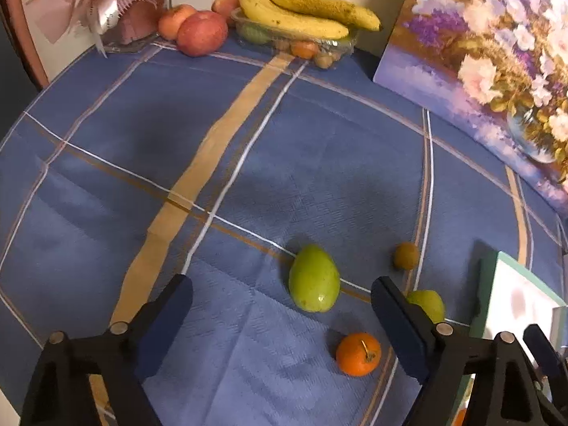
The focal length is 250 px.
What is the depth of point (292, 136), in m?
0.251
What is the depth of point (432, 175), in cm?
25.6
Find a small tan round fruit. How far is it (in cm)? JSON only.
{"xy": [407, 254], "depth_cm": 19.7}
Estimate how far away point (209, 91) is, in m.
0.270
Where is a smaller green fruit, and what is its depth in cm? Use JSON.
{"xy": [427, 299], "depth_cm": 16.7}
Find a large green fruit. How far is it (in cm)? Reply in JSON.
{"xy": [315, 283], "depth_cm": 16.7}
